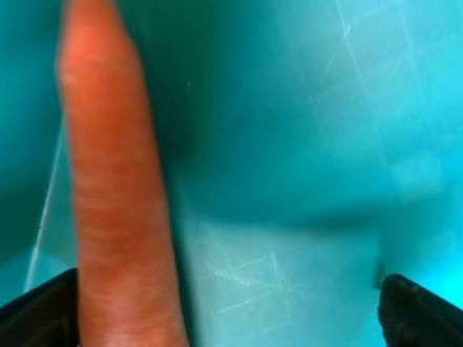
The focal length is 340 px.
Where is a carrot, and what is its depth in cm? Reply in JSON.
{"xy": [131, 323], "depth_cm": 7.7}
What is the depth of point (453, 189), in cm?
9.2
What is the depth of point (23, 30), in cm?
6.9
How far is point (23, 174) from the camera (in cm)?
8.4
